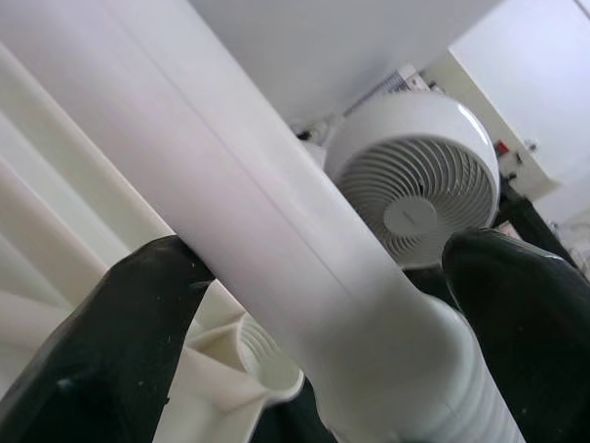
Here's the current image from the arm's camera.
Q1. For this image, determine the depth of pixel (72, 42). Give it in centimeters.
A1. 7.1 cm

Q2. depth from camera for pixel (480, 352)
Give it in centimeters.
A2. 8.5 cm

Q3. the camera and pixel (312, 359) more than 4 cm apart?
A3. Yep

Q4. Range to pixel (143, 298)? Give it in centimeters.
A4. 6.8 cm

